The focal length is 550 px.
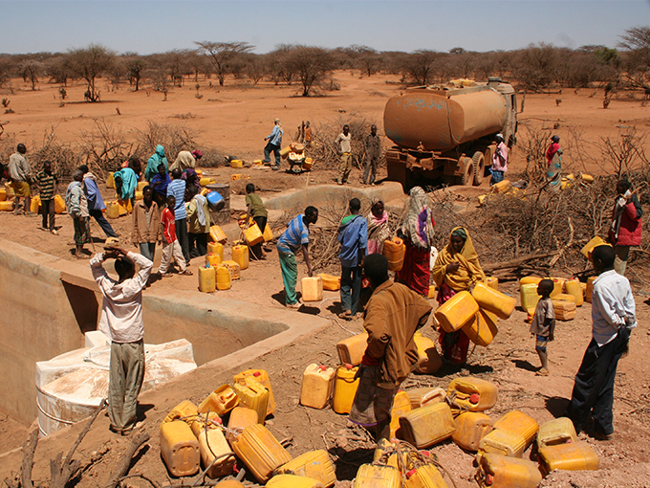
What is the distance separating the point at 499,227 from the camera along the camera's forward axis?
988 cm

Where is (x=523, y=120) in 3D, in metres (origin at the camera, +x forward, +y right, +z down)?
(23.75, 8.56, -5.34)

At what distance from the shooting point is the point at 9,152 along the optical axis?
625 inches

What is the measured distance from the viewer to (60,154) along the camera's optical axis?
613 inches

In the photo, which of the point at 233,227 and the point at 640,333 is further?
the point at 233,227

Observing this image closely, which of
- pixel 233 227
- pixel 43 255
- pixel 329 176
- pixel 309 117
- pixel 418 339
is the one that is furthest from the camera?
pixel 309 117

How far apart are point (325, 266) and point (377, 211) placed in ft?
9.11

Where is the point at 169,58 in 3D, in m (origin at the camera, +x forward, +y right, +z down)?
(63.25, -17.85, -21.25)

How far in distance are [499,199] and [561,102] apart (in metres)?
26.5

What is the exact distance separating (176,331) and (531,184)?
852 centimetres

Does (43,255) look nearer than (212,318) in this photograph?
No

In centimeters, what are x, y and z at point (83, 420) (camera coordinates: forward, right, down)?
(492, -216, 158)

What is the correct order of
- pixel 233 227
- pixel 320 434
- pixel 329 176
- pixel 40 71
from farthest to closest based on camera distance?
pixel 40 71
pixel 329 176
pixel 233 227
pixel 320 434

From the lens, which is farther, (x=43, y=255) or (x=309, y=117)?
(x=309, y=117)

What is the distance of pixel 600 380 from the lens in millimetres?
4301

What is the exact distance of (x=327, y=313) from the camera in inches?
292

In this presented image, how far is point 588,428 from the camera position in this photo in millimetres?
4516

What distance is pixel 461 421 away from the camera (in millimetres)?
4199

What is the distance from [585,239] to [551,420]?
5612mm

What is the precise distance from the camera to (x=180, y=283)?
8.38m

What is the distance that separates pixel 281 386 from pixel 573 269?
5638mm

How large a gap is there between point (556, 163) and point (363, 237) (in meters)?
6.83

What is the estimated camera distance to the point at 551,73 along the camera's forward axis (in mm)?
42781
